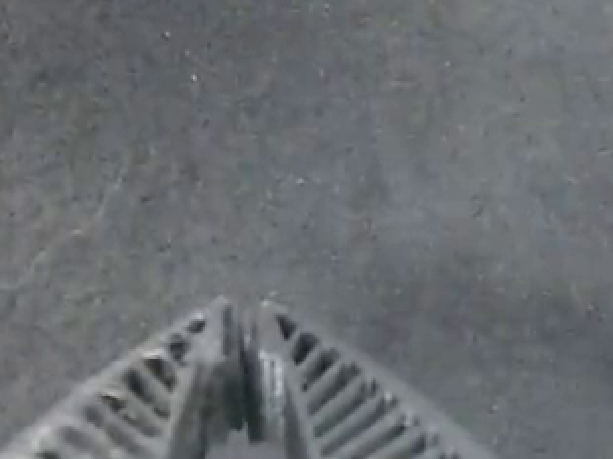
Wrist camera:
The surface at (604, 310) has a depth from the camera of 181 mm.
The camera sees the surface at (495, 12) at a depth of 200 mm.
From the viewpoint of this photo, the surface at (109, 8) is 193 mm away.
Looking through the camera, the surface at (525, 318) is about 179 mm away.
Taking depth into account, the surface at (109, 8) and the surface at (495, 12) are 86 mm apart.
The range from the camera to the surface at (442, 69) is 195 mm.
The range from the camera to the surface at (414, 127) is 190 mm.
